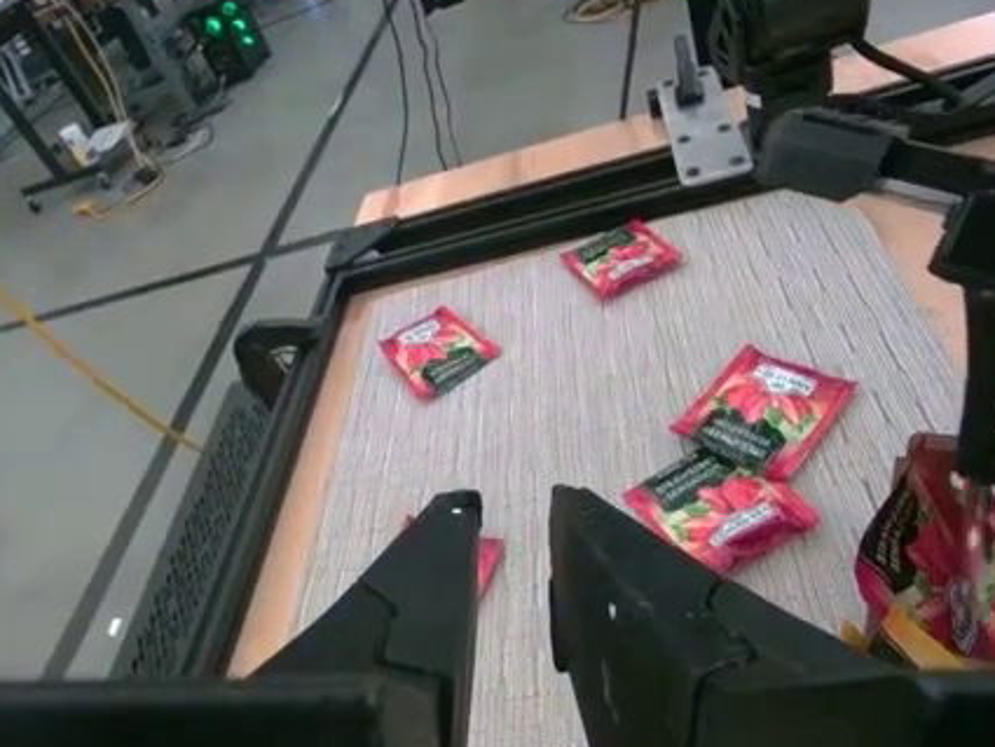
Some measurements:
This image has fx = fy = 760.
the red tea sachet @ [764, 415] offset from the jaw tips along pointing direction (cm) = 26.4
the red strawberry sachet @ [935, 558] offset from the jaw tips along pointing direction (cm) = 13.0
offset from gripper axis to the red strawberry sachet @ [935, 558] (cm) = right 16.5, down 9.5
side shift to align with the red tea sachet @ [764, 415] (cm) = right 15.9
